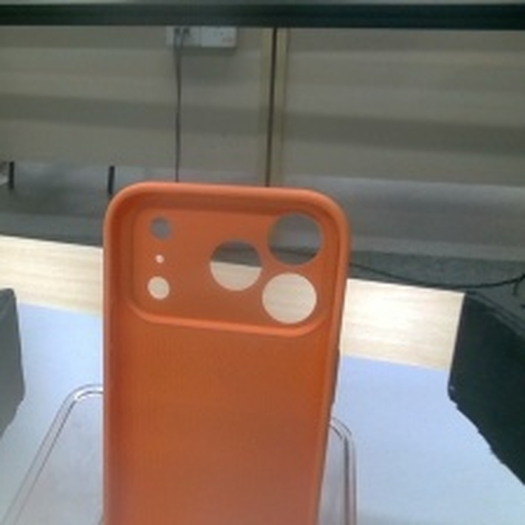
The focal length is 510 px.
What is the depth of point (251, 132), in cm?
137.4
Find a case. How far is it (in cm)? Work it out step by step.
Pixel: (223, 399)
Endpoints: (104, 372), (336, 372)
Size in the image = 336 - 104 = 232 px
True size ≈ 7.6 cm
Distance = focal length · true size / size in the image = 510 · 7.6 / 232 = 16.7 cm
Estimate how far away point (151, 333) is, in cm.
17.3
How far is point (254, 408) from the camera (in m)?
0.17
